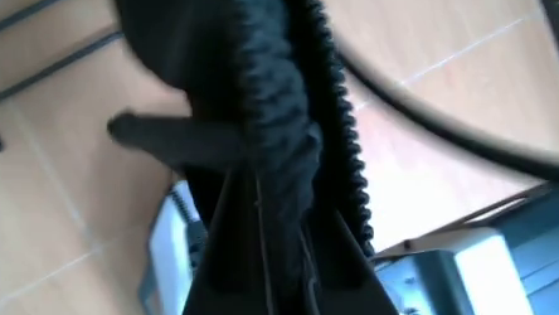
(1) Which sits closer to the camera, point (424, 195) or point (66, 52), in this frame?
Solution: point (66, 52)
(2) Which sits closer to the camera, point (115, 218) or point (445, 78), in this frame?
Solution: point (115, 218)
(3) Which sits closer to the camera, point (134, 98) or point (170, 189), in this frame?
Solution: point (170, 189)
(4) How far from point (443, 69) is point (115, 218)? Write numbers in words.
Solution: one hundred sixteen centimetres
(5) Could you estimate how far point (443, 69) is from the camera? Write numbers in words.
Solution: one hundred forty-five centimetres
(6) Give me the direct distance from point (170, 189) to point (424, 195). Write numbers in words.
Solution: eighty-seven centimetres
